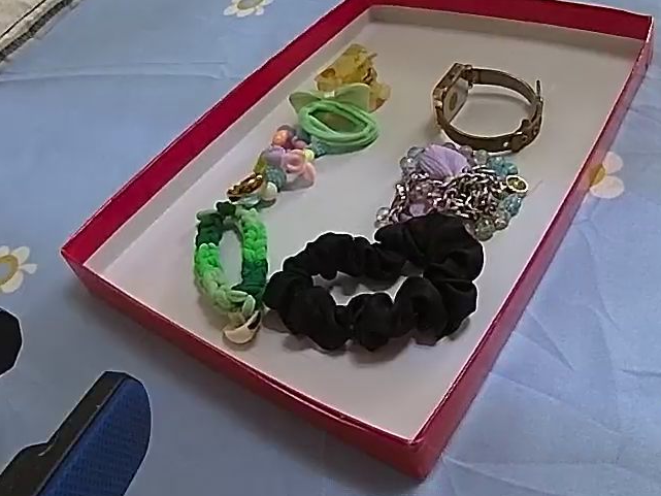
Q1. Can u tell how long the black scrunchie is
Measure in centimetres.
A1. That's around 8.7 cm.

Q2. Depth of the black scrunchie from the viewer? Measure in centimetres.
A2. The depth is 25.0 cm.

